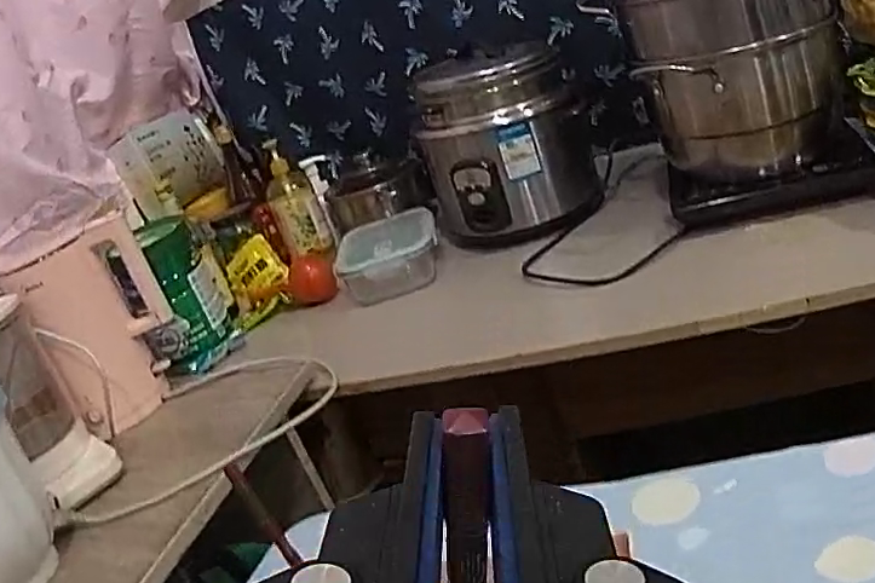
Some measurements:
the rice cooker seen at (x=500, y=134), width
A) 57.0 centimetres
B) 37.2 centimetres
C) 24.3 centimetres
C
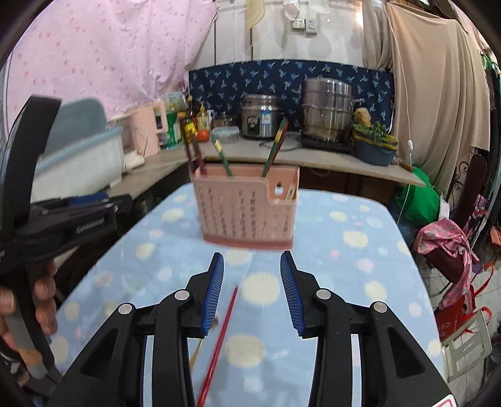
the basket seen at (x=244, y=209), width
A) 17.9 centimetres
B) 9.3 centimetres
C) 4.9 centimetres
A
